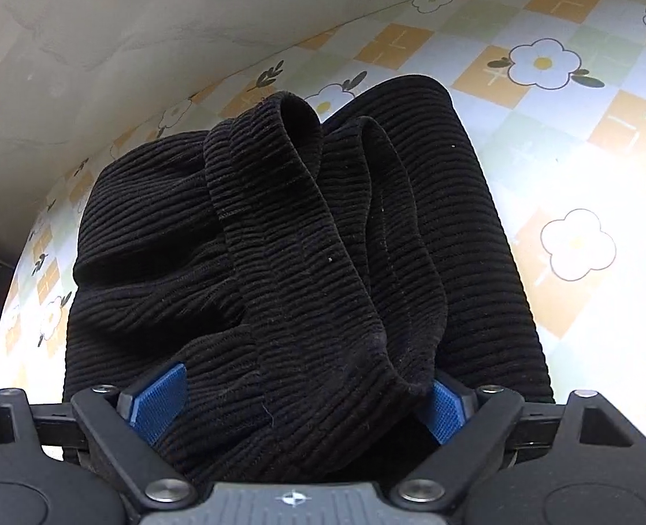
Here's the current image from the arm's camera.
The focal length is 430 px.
Compare the depth of the surface at x=186, y=116 and the surface at x=446, y=227. Which is farther?
A: the surface at x=186, y=116
B: the surface at x=446, y=227
A: the surface at x=186, y=116
Is it the case that the surface at x=258, y=42 is closer to the camera than the surface at x=541, y=281?
A: No
B: Yes
A: No
What distance is the surface at x=352, y=318 from the camera at?
A: 27.4 cm
B: 108.8 cm
C: 13.7 cm
D: 54.6 cm
C: 13.7 cm
Of the surface at x=290, y=275 and the surface at x=451, y=457, which has the smaller depth?
A: the surface at x=290, y=275
B: the surface at x=451, y=457
B: the surface at x=451, y=457
What is the distance between the surface at x=186, y=116 and the surface at x=541, y=281, measured point to point?
A: 39.9 cm
B: 23.8 cm
A: 39.9 cm
